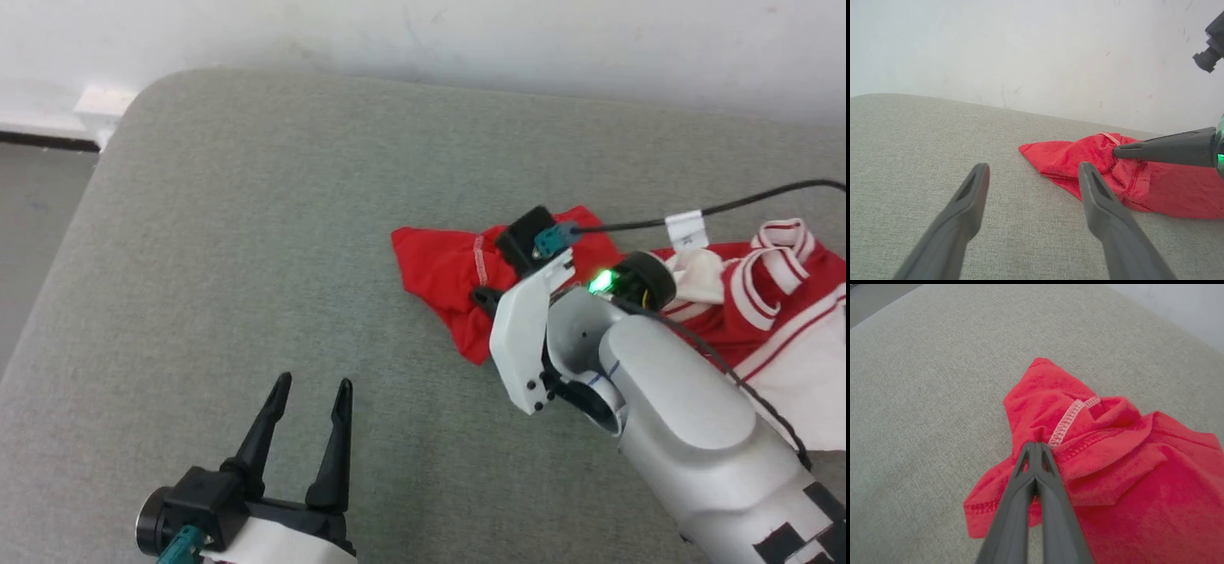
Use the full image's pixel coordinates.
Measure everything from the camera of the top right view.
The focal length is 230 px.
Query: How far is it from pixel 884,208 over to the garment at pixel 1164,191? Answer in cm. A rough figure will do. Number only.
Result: 28
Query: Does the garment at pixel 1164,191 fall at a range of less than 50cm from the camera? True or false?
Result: true
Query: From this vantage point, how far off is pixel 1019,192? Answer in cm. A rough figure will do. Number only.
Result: 25
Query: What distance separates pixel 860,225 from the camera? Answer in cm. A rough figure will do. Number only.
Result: 20
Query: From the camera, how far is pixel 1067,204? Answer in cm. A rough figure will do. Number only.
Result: 24
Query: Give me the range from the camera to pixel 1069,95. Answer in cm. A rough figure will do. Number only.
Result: 60
